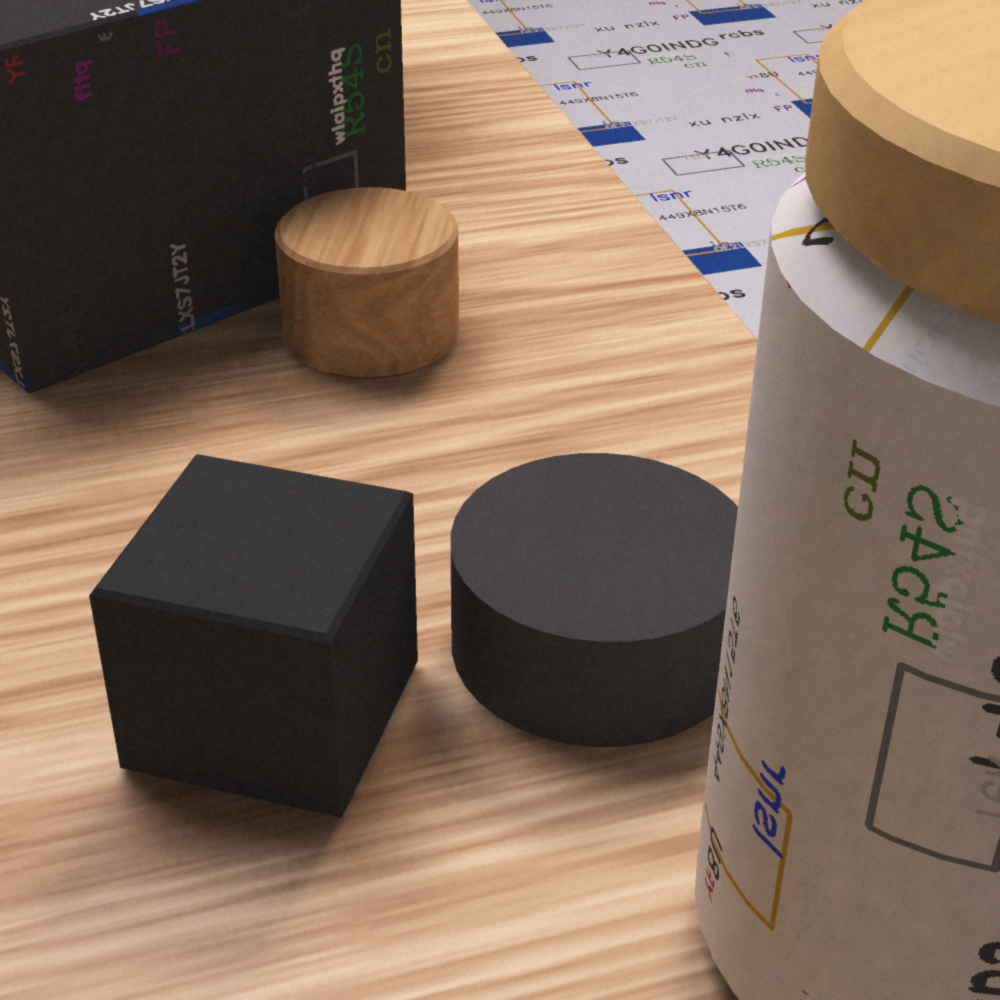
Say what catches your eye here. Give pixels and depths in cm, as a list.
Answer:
- cylinder [368,281]: 32.0 cm
- cube [260,632]: 22.0 cm

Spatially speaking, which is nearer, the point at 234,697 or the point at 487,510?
the point at 234,697

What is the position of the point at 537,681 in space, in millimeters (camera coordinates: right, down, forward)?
(6, 27, 246)

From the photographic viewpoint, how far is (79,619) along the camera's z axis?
0.274m

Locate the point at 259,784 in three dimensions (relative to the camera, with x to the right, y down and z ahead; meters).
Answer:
(-0.035, 0.041, 0.239)

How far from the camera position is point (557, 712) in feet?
0.813

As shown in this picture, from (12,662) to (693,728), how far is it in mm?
108

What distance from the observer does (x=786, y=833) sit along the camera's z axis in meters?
0.185

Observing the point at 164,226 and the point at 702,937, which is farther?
the point at 164,226

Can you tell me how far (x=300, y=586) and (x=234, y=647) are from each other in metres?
0.012

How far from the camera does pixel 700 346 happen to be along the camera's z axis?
0.345 metres

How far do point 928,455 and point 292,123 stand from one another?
0.725 feet

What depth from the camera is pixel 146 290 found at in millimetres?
335

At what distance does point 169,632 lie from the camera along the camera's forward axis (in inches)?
8.87

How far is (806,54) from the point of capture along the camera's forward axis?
6.821 ft

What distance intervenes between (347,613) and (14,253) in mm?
128

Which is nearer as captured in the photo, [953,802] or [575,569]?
[953,802]

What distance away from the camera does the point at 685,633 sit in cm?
24.0
